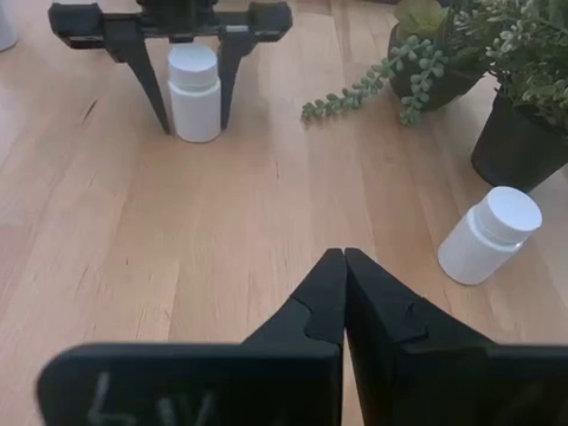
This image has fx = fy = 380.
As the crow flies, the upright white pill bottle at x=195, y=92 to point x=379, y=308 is 0.272 m.
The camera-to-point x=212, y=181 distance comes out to 0.310 m.
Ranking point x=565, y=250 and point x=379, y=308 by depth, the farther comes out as point x=565, y=250.
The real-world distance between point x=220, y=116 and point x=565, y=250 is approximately 0.313 m.
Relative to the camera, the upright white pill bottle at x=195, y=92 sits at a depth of 0.303 m.
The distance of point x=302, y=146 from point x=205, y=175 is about 0.091 m.
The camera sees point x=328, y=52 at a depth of 0.445 m.
